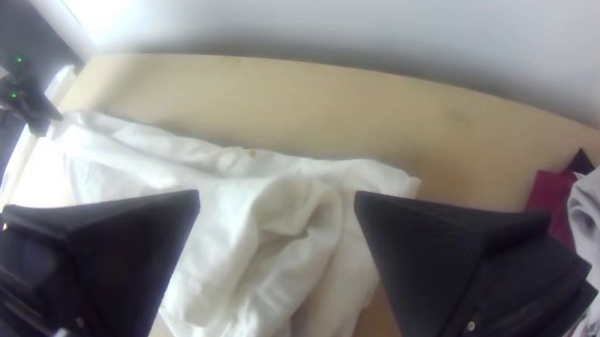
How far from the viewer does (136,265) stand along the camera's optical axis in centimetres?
6.4

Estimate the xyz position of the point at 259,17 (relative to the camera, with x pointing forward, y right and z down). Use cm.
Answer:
(39.9, -6.9, -26.3)

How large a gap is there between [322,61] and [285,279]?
39.6 centimetres

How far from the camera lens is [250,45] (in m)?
0.481

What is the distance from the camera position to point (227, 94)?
1.049 feet

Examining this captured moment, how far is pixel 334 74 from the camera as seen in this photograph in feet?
0.957

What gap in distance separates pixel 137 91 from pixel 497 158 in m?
0.527

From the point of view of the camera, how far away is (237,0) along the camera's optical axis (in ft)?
1.230

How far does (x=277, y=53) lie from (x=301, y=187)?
37.9 centimetres

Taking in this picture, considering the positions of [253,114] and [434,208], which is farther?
[253,114]

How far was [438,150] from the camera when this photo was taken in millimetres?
226

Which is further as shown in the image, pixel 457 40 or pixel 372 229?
pixel 457 40

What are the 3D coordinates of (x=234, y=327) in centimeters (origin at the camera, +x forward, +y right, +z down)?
(15.2, -4.1, 11.1)

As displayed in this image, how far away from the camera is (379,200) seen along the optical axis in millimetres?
93

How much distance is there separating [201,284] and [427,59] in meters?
0.408

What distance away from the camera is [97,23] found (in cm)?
61.2

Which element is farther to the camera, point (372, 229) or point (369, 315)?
point (369, 315)

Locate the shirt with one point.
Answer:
(271, 261)
